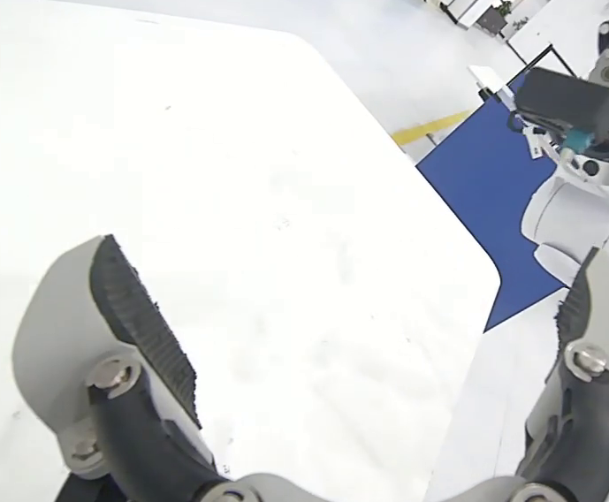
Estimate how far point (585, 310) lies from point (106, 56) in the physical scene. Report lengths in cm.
49.3 cm
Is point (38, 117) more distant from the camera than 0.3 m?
yes
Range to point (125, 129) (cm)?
41.3 cm
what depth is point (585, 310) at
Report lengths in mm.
95 mm
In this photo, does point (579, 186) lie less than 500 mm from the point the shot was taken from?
yes
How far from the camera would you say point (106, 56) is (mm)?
451 mm
